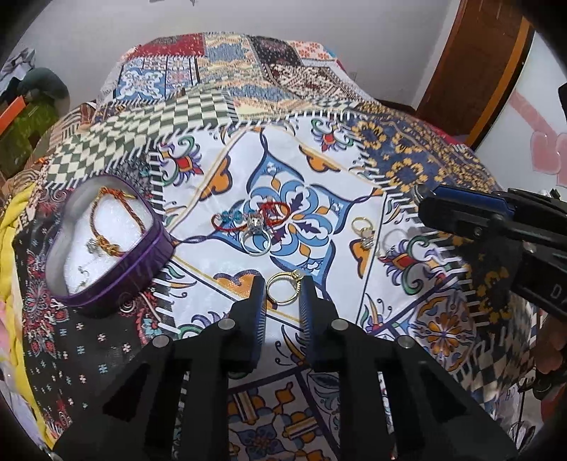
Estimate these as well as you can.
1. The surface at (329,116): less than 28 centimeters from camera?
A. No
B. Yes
B
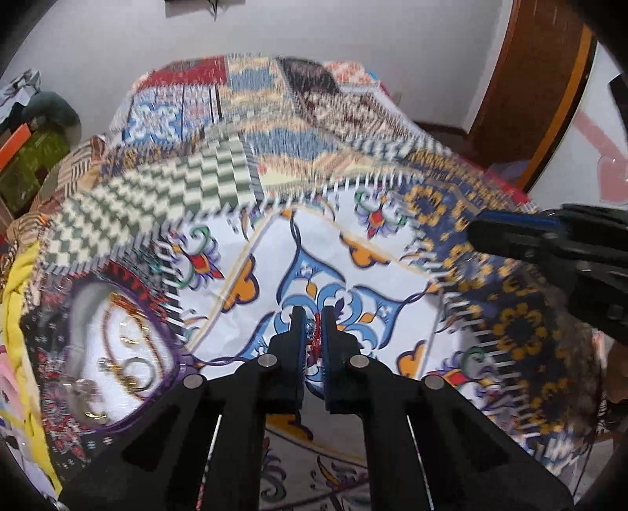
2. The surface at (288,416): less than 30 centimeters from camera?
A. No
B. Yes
B
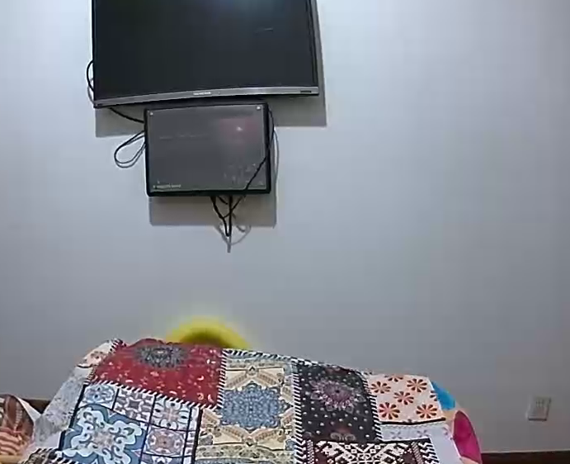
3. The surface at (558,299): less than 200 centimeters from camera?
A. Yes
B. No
A
